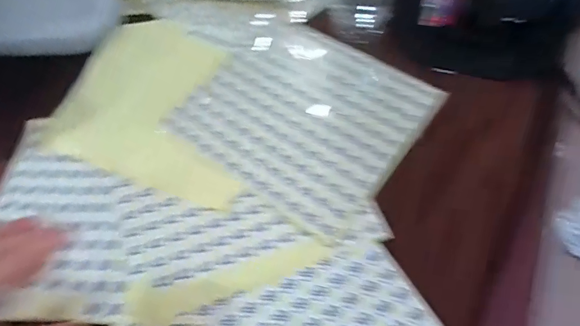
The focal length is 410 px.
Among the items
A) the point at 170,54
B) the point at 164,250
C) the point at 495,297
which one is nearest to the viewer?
the point at 495,297

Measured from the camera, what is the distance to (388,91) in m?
0.33

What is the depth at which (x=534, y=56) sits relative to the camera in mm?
333

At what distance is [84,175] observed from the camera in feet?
1.03

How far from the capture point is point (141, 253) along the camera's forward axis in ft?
0.90

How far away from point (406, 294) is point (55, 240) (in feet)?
0.66

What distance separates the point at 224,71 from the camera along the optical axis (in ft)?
1.15

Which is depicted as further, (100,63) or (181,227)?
(100,63)

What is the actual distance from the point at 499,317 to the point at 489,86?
0.19 m

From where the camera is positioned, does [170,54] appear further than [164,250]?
Yes

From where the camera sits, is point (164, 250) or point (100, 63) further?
point (100, 63)

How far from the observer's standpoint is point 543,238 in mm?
260

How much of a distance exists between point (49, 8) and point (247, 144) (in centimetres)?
26.4

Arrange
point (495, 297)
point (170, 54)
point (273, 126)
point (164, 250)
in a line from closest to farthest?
point (495, 297), point (164, 250), point (273, 126), point (170, 54)

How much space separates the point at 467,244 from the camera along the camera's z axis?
26.7 centimetres

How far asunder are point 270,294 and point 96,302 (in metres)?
0.11

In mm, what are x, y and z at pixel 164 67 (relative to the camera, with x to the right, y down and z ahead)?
(-106, -81, 350)

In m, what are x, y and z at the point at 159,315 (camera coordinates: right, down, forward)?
(-0.080, 0.094, 0.255)

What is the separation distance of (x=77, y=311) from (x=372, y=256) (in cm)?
18.7

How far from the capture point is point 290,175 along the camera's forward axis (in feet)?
0.98

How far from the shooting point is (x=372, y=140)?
1.010 feet

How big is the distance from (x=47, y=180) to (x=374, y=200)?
24.3 centimetres

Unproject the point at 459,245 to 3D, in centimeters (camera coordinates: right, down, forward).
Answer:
(11.0, 5.4, 26.8)
